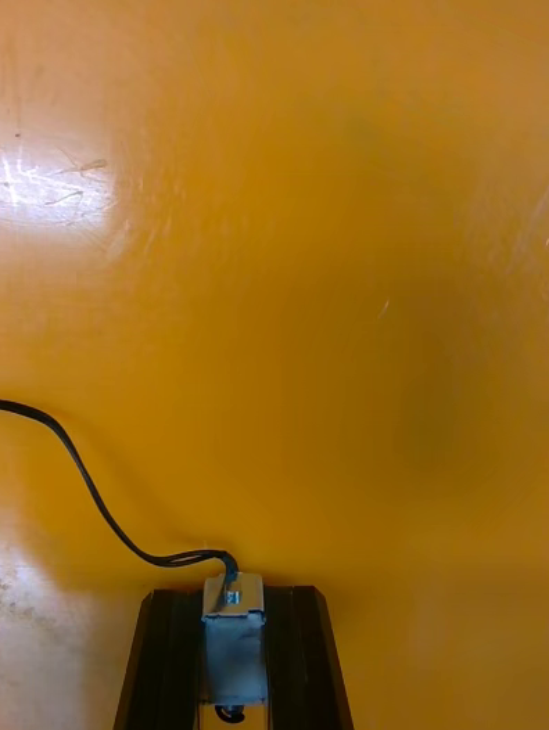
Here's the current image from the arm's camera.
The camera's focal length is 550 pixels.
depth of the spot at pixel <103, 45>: 7.8 centimeters
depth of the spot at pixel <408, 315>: 9.3 centimeters
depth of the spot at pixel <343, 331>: 9.2 centimeters
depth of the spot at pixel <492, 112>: 8.7 centimeters
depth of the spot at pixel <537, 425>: 9.9 centimeters
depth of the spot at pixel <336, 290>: 9.0 centimeters
